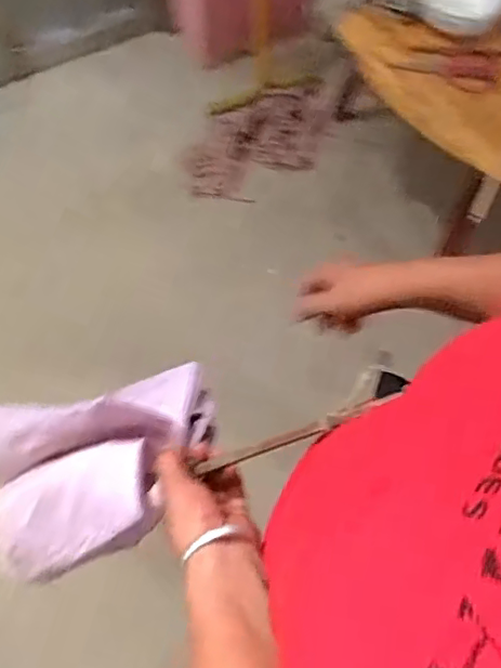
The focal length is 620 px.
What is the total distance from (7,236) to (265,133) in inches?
30.10

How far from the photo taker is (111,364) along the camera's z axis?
1535mm

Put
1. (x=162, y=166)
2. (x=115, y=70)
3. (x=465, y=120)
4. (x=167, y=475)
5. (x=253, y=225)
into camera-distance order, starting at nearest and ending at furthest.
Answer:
(x=167, y=475)
(x=465, y=120)
(x=253, y=225)
(x=115, y=70)
(x=162, y=166)

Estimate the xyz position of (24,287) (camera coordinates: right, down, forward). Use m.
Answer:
(-0.537, -0.112, 1.455)

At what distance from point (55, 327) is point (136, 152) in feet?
2.527

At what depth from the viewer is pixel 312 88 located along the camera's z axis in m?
1.763

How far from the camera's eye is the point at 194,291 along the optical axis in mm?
1485

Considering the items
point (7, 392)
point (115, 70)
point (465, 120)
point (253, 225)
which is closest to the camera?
point (465, 120)

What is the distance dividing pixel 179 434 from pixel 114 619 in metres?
1.125

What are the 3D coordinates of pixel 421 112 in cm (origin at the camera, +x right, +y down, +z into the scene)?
(29.0, -37.6, 101.4)

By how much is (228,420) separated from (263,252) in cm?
45.0

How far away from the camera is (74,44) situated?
6.146 ft

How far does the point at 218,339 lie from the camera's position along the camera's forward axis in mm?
1529

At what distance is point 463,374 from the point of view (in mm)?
348

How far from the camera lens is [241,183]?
65.73 inches

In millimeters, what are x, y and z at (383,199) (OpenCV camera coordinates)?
(399, -404, 1819)

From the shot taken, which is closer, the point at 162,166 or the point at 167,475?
the point at 167,475

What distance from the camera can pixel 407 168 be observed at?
6.081 feet

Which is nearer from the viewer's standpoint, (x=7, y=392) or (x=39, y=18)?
(x=7, y=392)

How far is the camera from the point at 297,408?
155.7 centimetres

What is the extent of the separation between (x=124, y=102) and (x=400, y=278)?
1.582 metres

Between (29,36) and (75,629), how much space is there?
165.6 cm
